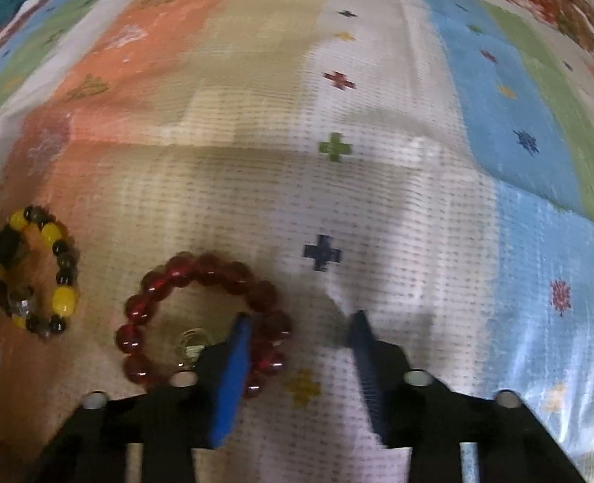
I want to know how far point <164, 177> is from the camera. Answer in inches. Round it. 6 inches
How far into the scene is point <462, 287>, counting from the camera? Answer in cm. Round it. 12 centimetres
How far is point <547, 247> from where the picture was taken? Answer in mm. 133 millimetres
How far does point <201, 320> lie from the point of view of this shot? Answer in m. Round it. 0.12 metres
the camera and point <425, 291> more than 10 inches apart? no
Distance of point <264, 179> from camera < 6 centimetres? no
